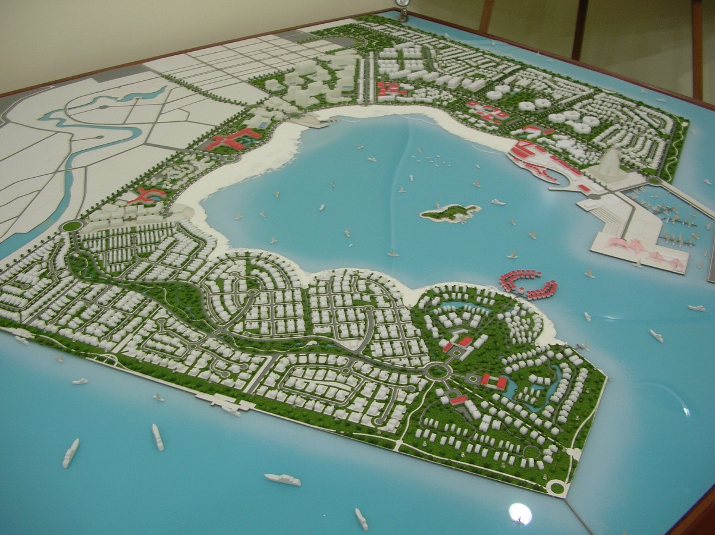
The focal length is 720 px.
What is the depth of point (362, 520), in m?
1.015
